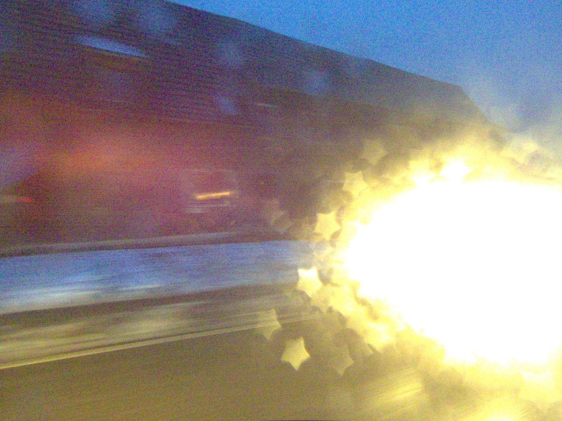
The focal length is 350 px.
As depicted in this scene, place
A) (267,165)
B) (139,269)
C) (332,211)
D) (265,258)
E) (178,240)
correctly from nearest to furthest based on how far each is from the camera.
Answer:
(139,269) → (265,258) → (178,240) → (267,165) → (332,211)

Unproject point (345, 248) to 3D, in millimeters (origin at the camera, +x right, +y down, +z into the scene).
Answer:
(2051, 1176, 10847)

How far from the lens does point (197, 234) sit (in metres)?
12.5

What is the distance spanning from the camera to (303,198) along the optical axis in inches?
590

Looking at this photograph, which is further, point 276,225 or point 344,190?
point 344,190

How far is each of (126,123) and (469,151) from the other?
766 inches

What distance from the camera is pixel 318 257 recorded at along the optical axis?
9480 mm

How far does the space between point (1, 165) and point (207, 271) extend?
6.74 metres

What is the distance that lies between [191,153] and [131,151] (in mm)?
1918

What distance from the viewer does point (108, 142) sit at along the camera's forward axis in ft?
36.2

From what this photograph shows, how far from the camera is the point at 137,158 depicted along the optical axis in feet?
37.6

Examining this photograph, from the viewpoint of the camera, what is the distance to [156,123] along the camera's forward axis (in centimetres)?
1162

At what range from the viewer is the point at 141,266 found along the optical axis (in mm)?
8149

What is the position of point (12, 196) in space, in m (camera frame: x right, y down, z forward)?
(-7.31, -0.37, 9.97)

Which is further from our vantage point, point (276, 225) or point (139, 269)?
point (276, 225)

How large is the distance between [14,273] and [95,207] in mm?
3903

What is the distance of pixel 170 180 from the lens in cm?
1200

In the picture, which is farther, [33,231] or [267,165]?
[267,165]

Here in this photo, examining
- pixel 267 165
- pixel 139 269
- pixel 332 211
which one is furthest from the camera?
pixel 332 211

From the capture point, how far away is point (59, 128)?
1037cm

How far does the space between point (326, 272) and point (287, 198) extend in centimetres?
705

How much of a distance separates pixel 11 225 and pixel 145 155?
3979 millimetres

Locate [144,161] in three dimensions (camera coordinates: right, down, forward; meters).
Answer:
(-4.39, -1.53, 11.55)
